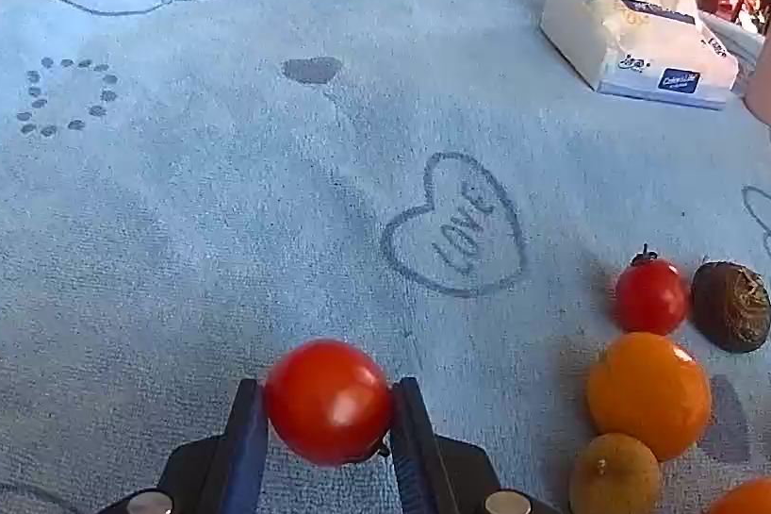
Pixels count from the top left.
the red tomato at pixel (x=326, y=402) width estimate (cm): 2.5
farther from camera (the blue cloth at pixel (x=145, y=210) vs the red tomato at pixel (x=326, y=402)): blue cloth
